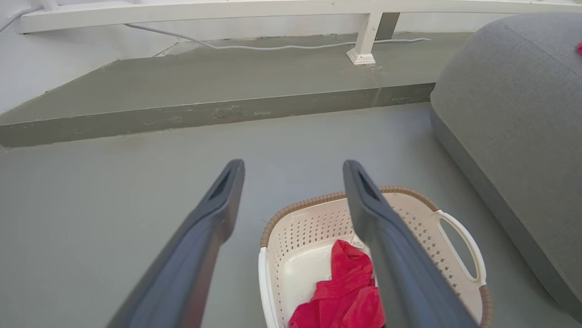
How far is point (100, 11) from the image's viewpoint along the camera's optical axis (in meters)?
0.51

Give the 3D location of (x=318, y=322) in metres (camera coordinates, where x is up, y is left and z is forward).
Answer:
(-0.254, -0.044, 0.402)

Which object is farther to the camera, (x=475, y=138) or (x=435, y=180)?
(x=435, y=180)

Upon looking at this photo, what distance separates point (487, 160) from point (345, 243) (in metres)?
0.32

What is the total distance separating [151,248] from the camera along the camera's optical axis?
46.3 centimetres

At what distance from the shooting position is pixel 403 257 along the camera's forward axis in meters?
0.07

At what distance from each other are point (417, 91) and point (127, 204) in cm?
82.0

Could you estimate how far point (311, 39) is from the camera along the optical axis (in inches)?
33.72

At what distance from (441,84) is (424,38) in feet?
1.52

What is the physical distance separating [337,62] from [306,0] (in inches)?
8.72

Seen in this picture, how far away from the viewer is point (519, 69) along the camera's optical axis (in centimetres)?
40.5

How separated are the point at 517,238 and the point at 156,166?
76.4 centimetres

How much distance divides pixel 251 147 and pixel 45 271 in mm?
467

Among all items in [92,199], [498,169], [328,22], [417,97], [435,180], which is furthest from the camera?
[328,22]

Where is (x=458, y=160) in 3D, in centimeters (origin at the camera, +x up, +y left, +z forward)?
(0.7, -38.8, 57.5)

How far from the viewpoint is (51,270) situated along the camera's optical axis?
0.42 metres

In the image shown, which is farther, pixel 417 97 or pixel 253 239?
pixel 417 97

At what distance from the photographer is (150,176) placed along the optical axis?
1.831 feet

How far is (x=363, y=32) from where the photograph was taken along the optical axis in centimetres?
70.5

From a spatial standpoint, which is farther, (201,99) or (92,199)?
(201,99)

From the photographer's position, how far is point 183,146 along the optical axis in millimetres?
614

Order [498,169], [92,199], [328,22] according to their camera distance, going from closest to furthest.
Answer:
[498,169] < [92,199] < [328,22]

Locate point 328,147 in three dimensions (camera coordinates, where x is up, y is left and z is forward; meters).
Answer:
(0.043, -0.098, 0.643)
